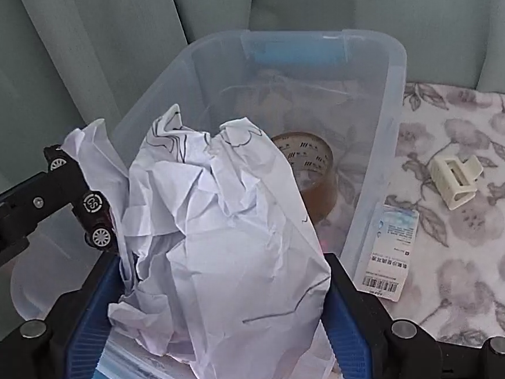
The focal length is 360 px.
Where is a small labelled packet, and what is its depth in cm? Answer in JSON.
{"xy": [390, 254], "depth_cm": 27.3}
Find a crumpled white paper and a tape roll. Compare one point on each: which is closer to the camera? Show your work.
Crumpled white paper: at (224, 219), depth ≈ 9.7 cm
Tape roll: at (309, 164), depth ≈ 36.0 cm
Compare the depths: 9.7 < 36.0
Closer: crumpled white paper
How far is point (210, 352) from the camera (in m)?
0.090
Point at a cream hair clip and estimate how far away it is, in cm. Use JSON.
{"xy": [457, 181], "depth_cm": 28.8}
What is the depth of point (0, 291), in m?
0.324
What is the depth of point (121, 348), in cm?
15.2
